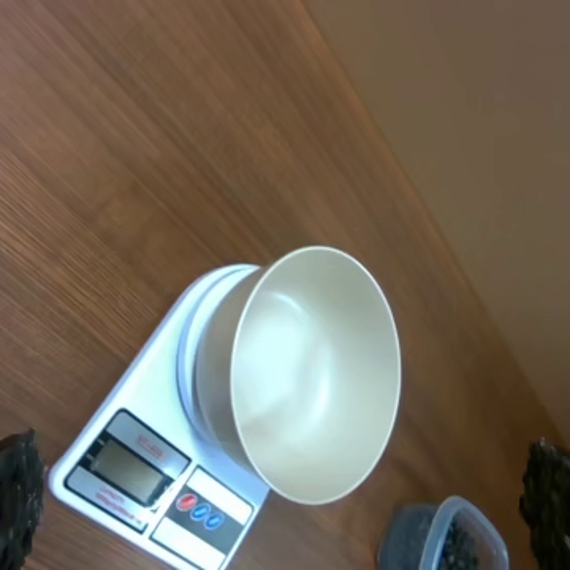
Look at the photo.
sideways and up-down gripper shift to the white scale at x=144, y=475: Left: 9.5 cm; down: 18.4 cm
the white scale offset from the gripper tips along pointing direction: 17.3 cm
